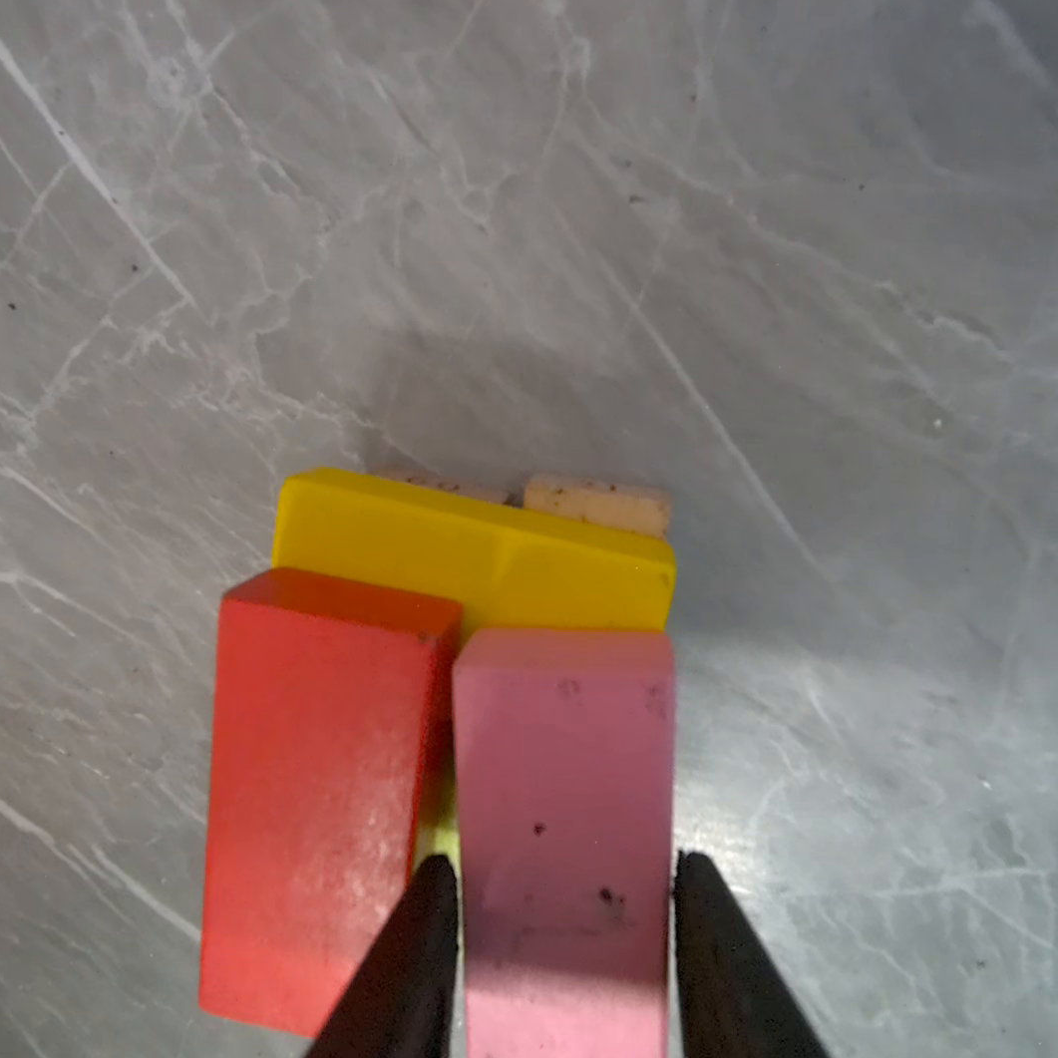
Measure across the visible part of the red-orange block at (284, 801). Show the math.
True size ≈ 2.9 cm
Edge pixels: (210, 795), (416, 812)
Size in pixels = √((416 − 210)² + (812 − 795)²) = 207 px
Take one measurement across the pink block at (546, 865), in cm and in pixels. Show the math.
True size ≈ 2.7 cm
Edge pixels: (462, 864), (670, 868)
Size in pixels = √((670 − 462)² + (868 − 864)²) = 208 px
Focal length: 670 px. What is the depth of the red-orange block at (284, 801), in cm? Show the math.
Distance from the camera = focal length × true size / size in pixels = 670 × 2.9 / 207 = 9.4 cm
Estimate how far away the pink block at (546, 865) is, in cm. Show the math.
Distance from the camera = focal length × true size / size in pixels = 670 × 2.7 / 208 = 8.7 cm
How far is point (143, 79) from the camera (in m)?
0.122
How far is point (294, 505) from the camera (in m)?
0.101
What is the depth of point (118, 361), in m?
0.131
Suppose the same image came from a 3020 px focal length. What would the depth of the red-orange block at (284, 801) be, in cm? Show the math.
Distance from the camera = focal length × true size / size in pixels = 3020 × 2.9 / 207 = 42.3 cm
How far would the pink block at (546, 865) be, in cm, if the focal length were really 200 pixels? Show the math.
Distance from the camera = focal length × true size / size in pixels = 200 × 2.7 / 208 = 2.6 cm
